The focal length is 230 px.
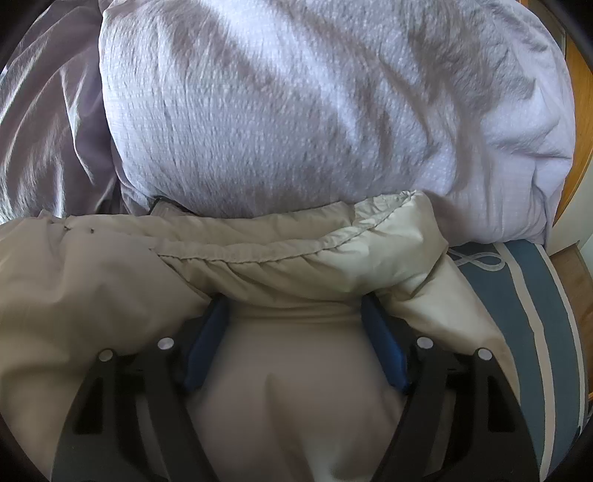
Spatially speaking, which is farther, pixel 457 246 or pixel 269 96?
pixel 457 246

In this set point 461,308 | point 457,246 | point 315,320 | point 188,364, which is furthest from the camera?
point 457,246

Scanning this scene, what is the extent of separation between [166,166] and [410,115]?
0.474 ft

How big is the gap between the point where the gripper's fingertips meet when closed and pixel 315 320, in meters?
0.017

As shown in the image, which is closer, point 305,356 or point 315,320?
point 305,356

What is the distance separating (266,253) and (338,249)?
0.036m

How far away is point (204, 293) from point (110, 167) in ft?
0.519

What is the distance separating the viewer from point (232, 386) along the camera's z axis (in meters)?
0.077

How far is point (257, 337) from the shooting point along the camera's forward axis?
0.346ft

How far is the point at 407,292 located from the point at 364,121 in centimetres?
9.0

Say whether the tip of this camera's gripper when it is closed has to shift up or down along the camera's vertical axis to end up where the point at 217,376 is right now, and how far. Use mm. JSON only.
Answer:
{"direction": "down", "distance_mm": 21}

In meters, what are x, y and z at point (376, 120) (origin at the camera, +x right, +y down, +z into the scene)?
(0.039, -0.058, 0.094)

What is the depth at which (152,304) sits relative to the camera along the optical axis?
90 millimetres

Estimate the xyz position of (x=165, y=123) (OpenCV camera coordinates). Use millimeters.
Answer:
(-72, -65, 100)

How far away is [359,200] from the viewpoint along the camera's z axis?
130 millimetres

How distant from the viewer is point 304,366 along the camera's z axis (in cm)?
9.1

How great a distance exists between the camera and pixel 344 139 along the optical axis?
10.1cm

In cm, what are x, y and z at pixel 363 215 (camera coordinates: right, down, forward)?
(3.8, -1.4, 12.2)

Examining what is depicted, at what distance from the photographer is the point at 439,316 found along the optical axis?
91 mm

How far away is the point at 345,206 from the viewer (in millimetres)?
130

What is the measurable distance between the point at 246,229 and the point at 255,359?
2.83 inches

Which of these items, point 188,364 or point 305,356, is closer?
point 188,364

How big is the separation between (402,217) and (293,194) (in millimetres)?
61

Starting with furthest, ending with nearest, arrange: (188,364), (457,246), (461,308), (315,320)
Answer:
(457,246), (315,320), (461,308), (188,364)

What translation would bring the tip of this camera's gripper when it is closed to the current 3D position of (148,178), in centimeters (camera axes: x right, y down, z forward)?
(-10.8, -8.1, 0.7)

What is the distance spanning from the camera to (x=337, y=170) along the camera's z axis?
0.114 m

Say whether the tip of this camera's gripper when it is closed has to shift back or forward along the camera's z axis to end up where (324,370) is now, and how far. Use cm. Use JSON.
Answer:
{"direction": "back", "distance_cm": 4.0}
